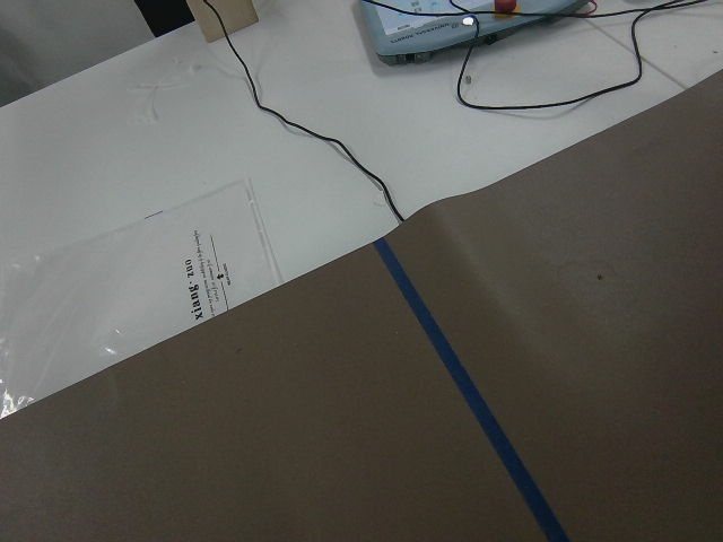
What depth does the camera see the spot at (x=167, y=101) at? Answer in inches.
~30.9 in
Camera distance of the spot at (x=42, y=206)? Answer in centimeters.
~70.7 cm
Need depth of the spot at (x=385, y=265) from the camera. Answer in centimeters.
~40.8 cm
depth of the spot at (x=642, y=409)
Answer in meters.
~0.314 m
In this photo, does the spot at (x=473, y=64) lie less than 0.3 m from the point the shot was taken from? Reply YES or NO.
NO
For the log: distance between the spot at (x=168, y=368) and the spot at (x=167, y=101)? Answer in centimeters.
~52.9 cm
